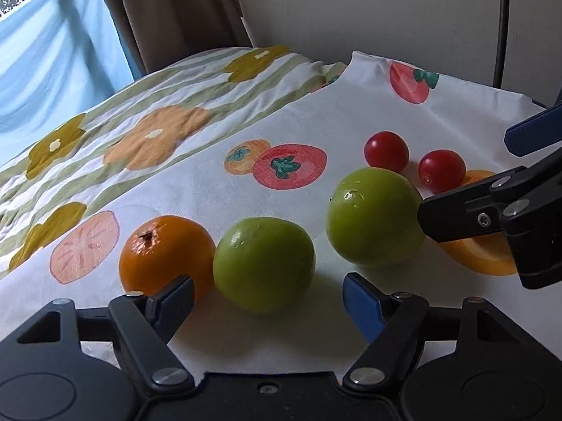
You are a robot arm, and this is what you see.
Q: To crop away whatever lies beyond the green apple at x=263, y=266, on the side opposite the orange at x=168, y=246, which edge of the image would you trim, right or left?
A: Right.
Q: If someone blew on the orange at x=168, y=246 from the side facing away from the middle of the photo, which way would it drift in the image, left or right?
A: Right.
